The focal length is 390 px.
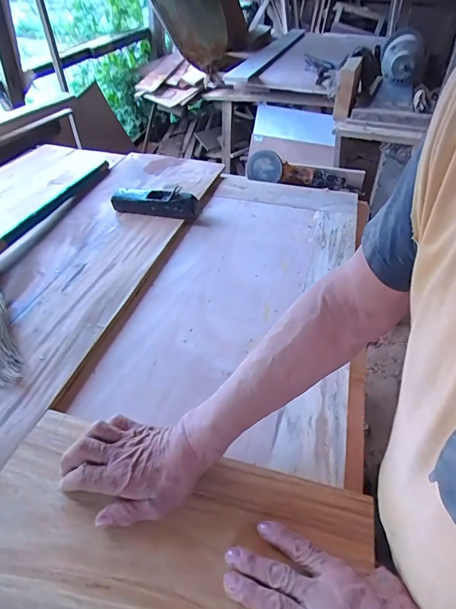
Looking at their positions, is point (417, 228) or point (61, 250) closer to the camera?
point (417, 228)

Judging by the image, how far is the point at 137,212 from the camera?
0.905m

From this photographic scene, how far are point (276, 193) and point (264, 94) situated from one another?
1663 millimetres

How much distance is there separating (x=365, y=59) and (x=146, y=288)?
4.370 feet

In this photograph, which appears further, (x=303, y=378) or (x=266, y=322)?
(x=266, y=322)

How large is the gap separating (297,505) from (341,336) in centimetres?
19.2

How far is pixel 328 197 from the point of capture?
1.022 meters

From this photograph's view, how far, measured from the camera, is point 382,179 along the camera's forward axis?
4.908 feet

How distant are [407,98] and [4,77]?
1620 millimetres

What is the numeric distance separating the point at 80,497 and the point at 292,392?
261 mm

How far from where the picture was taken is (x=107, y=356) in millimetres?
593

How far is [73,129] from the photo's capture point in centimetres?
156.6

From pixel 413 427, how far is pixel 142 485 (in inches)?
10.67

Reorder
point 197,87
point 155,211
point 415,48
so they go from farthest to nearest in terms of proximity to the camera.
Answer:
point 197,87 → point 415,48 → point 155,211

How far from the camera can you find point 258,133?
256.2cm

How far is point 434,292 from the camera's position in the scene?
25.7 cm

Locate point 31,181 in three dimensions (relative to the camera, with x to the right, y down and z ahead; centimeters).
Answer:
(-51.9, -32.5, 102.3)

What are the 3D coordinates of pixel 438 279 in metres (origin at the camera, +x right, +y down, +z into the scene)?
(0.137, -0.016, 0.251)

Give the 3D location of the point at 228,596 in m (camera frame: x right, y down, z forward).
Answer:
(0.000, 0.272, 0.362)

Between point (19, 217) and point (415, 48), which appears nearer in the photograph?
point (19, 217)

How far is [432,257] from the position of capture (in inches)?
10.18

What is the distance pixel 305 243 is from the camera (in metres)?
0.866

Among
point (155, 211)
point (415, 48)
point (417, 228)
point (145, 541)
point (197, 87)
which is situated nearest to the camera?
point (417, 228)
